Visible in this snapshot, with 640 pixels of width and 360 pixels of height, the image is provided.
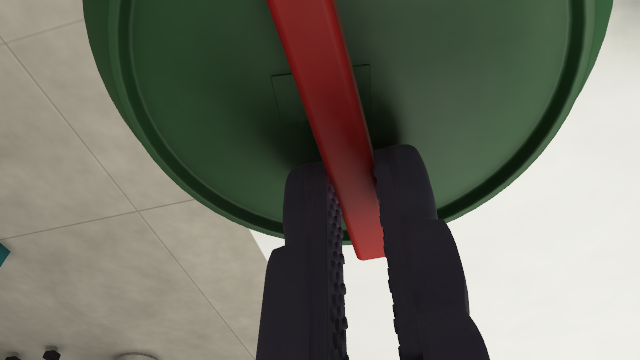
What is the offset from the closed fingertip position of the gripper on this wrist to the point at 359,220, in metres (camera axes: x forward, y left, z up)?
(0.001, -0.006, -0.011)

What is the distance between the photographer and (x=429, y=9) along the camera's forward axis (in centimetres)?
9.6

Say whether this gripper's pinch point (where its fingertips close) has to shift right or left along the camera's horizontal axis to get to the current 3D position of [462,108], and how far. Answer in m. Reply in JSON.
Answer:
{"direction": "right", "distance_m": 0.032}

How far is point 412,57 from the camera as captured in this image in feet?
0.341

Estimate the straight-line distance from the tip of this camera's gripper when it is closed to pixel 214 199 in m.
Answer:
0.039

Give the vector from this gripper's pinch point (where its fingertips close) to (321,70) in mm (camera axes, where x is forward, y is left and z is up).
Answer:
(-29, 4, 23)

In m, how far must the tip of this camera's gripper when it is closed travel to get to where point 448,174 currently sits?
0.034

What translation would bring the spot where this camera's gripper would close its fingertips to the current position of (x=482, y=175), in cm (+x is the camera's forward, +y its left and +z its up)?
(1.0, -4.3, 0.2)

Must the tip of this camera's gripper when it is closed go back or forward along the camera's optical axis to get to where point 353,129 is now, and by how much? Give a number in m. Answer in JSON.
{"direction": "back", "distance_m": 0.019}

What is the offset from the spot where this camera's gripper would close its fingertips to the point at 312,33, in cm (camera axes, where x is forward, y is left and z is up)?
(-3.4, 0.6, 2.8)

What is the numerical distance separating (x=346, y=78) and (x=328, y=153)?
2.0 centimetres

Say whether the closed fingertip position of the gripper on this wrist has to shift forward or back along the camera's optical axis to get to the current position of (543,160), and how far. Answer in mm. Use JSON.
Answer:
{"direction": "forward", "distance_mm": 196}

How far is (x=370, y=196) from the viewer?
114 millimetres

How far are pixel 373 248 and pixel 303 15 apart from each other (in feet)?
0.230

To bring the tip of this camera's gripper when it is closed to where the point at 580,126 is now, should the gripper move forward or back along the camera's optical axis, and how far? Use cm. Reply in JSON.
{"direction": "forward", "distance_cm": 17.6}

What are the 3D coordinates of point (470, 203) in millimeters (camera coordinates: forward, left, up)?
(133, -45, -7)

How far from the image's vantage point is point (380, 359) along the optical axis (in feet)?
1.685

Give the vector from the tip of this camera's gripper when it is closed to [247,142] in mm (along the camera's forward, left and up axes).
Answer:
(2, 24, 11)

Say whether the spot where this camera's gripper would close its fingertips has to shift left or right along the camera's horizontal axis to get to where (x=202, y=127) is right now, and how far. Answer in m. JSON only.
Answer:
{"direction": "left", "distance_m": 0.035}
